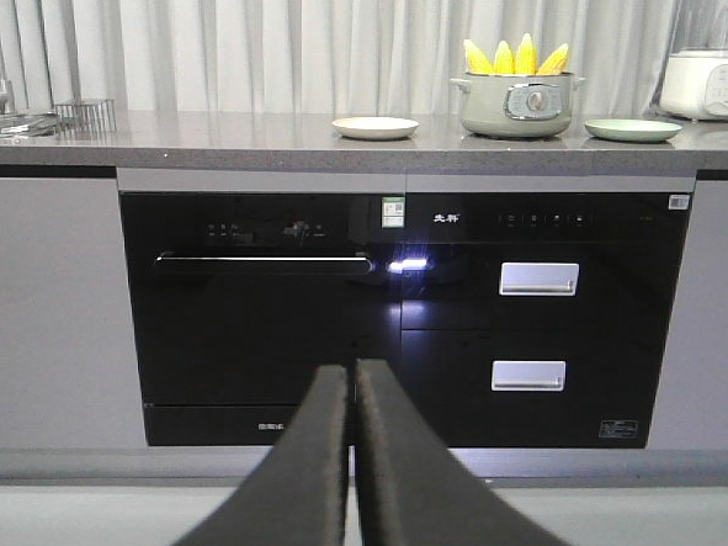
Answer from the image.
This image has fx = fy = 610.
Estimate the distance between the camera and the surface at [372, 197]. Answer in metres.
Roughly 1.16 m from the viewpoint.

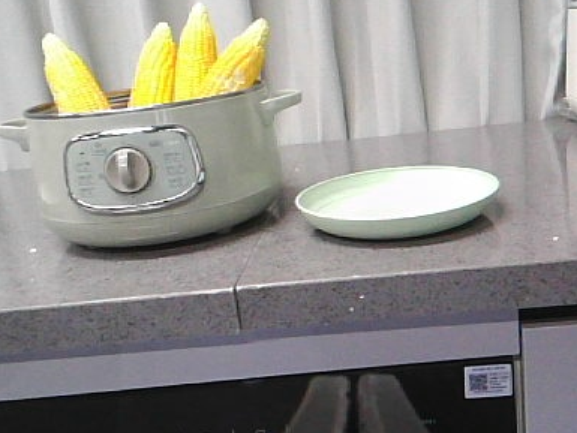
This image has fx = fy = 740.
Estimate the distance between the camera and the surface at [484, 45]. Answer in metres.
Roughly 1.14 m from the viewpoint.

